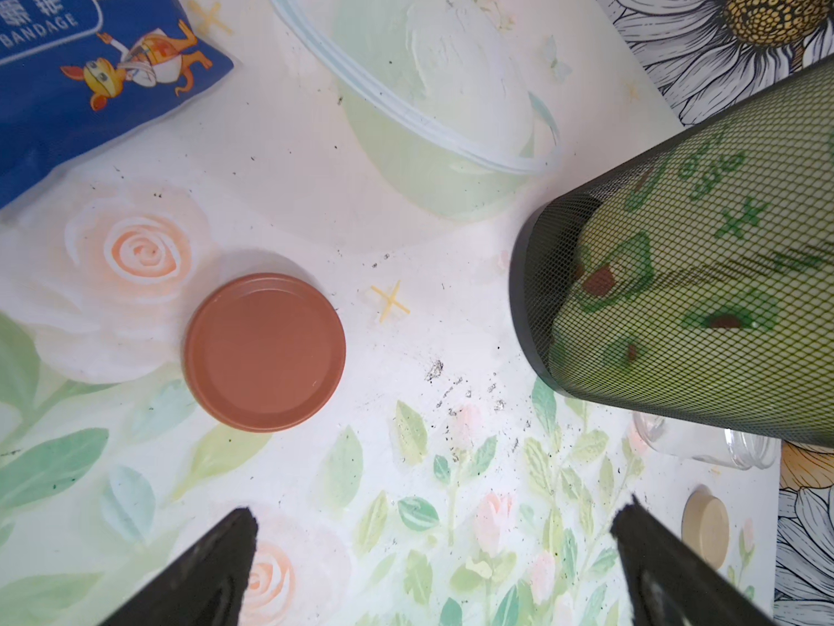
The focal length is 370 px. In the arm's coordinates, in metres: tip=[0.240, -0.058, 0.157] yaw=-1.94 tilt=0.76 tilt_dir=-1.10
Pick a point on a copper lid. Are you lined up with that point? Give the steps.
Copper lid: pixel (266, 349)
Where the gripper would land if lowered vertically: (307, 427)
Error right in the picture ≈ -0.026 m
Error up in the picture ≈ 0.045 m
Picture right, in the arm's axes = (cos(yaw), sin(yaw)) = (cos(-1.94), sin(-1.94)) = (-0.361, -0.933)
Picture up, in the arm's axes = (-sin(yaw), cos(yaw)) = (0.933, -0.361)
Move = error right * picture right + error up * picture up = -0.026 * (-0.361, -0.933) + 0.045 * (0.933, -0.361) = (0.051, 0.008) m
New position = tip + move = (0.240, -0.058) + (0.051, 0.008) = (0.291, -0.050) m
Length of the move = sqrt(0.051^2 + 0.008^2) = 0.052 m
Lined up (within 0.02 m)? 0.052 >= 0.02, so no
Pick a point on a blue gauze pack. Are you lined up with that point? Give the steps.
Blue gauze pack: pixel (36, 85)
Where the gripper would land if lowered vertically: (307, 427)
Error right in the picture ≈ -0.113 m
Error up in the picture ≈ 0.142 m
Picture right, in the arm's axes = (cos(yaw), sin(yaw)) = (cos(-1.94), sin(-1.94)) = (-0.361, -0.933)
Picture up, in the arm's axes = (-sin(yaw), cos(yaw)) = (0.933, -0.361)
Move = error right * picture right + error up * picture up = -0.113 * (-0.361, -0.933) + 0.142 * (0.933, -0.361) = (0.173, 0.054) m
New position = tip + move = (0.240, -0.058) + (0.173, 0.054) = (0.413, -0.004) m
Length of the move = sqrt(0.173^2 + 0.054^2) = 0.181 m
Lined up (within 0.02 m)? 0.181 >= 0.02, so no
